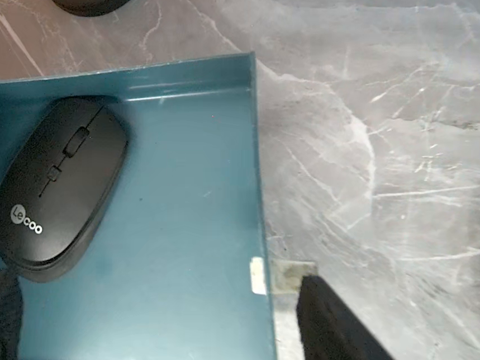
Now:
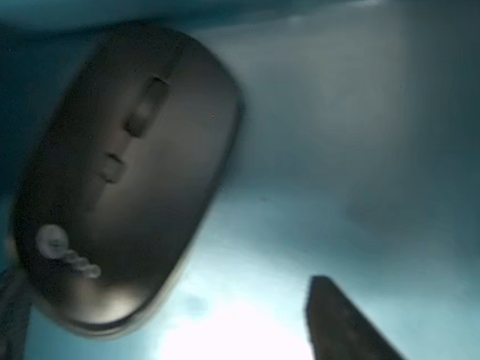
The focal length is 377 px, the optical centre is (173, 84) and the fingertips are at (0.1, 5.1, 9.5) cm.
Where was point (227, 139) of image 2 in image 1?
[118, 160]
